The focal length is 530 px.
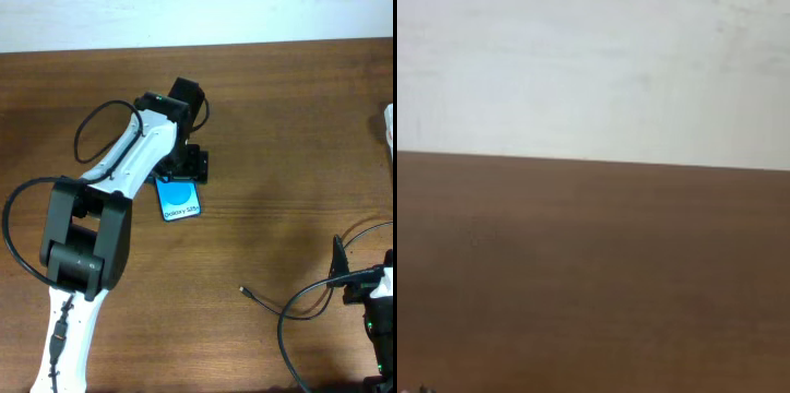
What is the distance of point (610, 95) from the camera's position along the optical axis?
61.0 centimetres

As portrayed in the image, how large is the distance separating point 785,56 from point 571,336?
1.218 ft

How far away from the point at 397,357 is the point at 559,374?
0.106 metres

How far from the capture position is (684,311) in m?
0.379

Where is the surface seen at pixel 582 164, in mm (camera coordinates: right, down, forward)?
(-10, -37, 640)

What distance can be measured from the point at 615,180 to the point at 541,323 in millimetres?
243

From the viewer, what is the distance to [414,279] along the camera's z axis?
1.459 feet

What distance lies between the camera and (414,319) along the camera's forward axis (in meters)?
0.399

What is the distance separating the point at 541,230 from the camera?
503mm

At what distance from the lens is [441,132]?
0.679 m

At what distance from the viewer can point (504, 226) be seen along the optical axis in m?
0.514

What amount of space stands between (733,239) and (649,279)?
0.097m

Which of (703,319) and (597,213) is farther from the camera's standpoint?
(597,213)

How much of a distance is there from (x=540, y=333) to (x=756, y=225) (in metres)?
0.231

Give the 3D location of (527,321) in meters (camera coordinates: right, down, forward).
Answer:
(-0.045, 0.088, 0.386)

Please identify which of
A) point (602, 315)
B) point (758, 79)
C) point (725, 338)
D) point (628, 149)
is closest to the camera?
point (725, 338)

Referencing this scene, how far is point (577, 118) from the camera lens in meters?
0.631

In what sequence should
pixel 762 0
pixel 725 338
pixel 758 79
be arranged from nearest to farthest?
pixel 725 338 < pixel 762 0 < pixel 758 79

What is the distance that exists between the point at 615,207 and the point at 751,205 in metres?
0.137

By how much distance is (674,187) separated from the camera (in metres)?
0.573

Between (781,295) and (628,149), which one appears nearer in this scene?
(781,295)

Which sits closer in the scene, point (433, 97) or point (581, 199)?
point (581, 199)

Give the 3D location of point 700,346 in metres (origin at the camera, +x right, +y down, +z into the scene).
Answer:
(0.071, 0.100, 0.345)
